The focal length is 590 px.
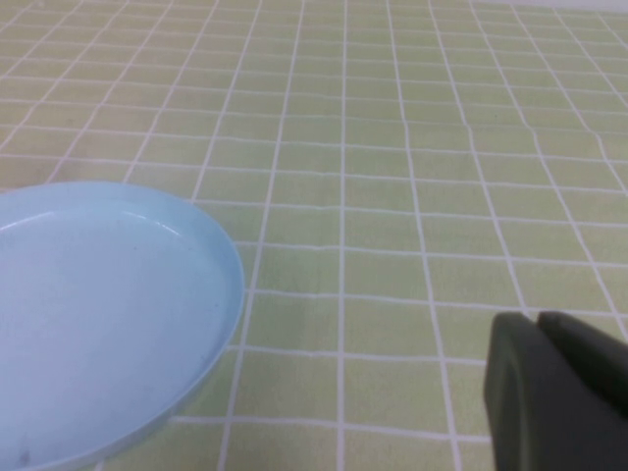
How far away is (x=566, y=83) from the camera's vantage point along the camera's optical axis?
1.906 ft

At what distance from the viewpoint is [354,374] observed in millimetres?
298

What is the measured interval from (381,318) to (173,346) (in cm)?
11.2

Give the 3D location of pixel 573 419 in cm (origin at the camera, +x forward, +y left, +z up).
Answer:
(7.7, -3.4, -2.2)

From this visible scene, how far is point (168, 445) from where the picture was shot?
0.863 ft

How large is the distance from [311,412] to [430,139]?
0.28m

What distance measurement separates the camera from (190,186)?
42.0 centimetres

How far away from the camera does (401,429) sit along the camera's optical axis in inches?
10.79

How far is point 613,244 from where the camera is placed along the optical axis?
0.39 metres

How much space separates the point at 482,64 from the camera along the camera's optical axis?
0.61 m

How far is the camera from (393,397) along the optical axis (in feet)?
0.94

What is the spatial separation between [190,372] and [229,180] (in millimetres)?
176

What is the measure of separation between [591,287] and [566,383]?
0.29 meters

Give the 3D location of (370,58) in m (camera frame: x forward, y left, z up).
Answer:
(0.614, -0.060, 0.195)

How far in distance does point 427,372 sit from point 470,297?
0.06m

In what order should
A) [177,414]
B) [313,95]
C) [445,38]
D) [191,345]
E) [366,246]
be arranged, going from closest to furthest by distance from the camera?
[177,414] → [191,345] → [366,246] → [313,95] → [445,38]

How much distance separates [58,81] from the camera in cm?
54.1

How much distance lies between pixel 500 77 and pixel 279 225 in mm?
325

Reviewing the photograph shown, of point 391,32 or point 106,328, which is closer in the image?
point 106,328

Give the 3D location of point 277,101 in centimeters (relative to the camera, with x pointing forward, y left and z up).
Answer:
(53.0, 3.1, 13.1)

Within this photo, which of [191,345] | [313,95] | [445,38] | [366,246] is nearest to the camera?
[191,345]

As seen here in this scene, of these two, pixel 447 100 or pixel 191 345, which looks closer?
pixel 191 345

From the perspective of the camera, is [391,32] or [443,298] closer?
[443,298]
